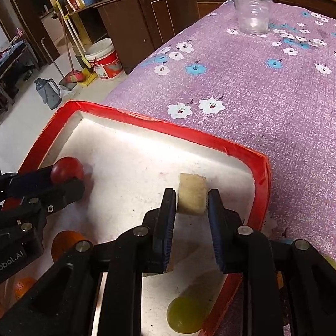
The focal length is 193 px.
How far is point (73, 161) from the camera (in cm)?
13.7
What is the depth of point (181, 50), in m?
0.254
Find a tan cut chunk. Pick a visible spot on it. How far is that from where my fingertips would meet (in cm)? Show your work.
Where the fingertips would meet: at (190, 198), depth ~ 12.9 cm
Tan cut chunk: at (192, 191), depth ~ 11.6 cm
Forward = object depth - fingertip depth = 11.6 - 12.9 = -1.3 cm
Right of the fingertips ~ 0.1 cm
Down from the fingertips ~ -0.8 cm
Distance = sqrt(forward**2 + right**2 + down**2) = sqrt((-1.3)**2 + 0.1**2 + (-0.8)**2) = 1.5 cm
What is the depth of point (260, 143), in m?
0.160
